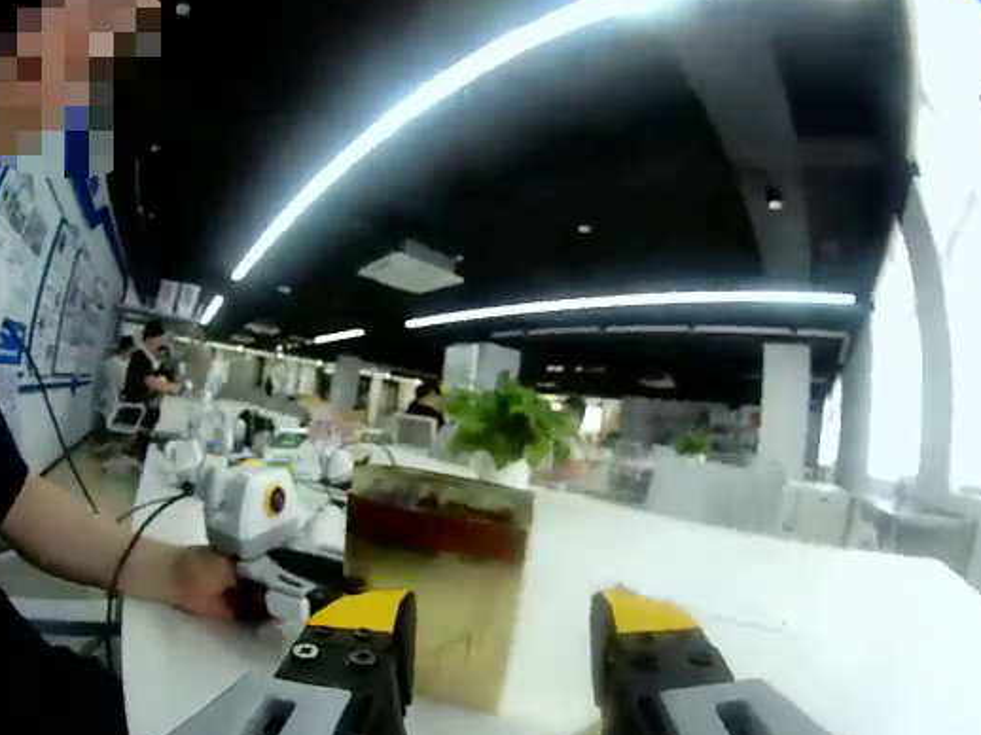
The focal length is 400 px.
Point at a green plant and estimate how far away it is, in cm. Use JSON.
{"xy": [508, 421], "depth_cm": 97.8}
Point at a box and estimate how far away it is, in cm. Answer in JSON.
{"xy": [432, 535], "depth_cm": 24.0}
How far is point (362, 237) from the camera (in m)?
3.952
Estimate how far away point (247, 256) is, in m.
4.176
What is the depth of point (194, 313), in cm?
494.4
